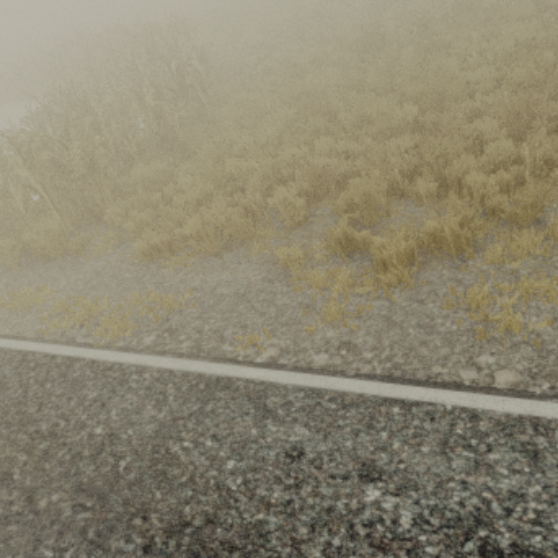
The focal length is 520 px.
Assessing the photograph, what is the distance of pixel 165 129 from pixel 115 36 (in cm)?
1615

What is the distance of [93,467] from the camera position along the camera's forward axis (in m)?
4.62

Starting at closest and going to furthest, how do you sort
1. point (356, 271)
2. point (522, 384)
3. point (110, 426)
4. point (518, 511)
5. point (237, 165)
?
point (518, 511) → point (522, 384) → point (110, 426) → point (356, 271) → point (237, 165)

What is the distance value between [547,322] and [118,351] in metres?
4.62

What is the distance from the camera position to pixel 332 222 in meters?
7.50

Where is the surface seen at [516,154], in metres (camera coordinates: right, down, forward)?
(3.37, -1.74, 7.51)

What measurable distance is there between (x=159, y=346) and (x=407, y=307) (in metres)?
2.91

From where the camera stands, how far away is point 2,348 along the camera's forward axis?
276 inches

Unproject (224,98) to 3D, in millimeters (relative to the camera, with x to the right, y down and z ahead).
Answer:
(-1478, -4846, 14760)

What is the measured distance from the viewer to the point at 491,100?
8966 mm

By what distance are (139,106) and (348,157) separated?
507 centimetres

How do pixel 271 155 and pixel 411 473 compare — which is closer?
pixel 411 473

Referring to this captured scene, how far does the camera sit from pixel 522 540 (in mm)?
3050

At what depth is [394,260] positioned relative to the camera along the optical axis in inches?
226

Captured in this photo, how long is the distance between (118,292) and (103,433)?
3047 millimetres

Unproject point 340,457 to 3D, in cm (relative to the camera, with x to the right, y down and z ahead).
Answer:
(48, 140, 396)

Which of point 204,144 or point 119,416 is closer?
point 119,416

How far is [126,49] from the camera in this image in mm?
21828

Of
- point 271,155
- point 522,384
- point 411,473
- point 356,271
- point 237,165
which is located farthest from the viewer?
point 271,155

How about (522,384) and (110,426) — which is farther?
(110,426)

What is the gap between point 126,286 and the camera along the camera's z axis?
7.76 meters

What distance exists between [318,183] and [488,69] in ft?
13.6

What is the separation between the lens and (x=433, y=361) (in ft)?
15.6
